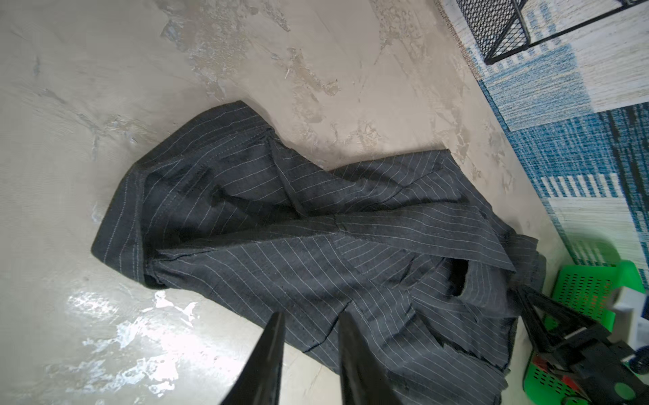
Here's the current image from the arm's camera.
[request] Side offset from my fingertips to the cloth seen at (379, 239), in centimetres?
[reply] Best guess: 8.4 centimetres right.
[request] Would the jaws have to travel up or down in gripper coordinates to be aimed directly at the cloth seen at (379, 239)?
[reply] You'd move down.
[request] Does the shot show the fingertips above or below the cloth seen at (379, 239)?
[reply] The fingertips appear below the cloth seen at (379, 239) in the shot.
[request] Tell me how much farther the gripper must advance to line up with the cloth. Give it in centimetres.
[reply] 15.8 centimetres or so.
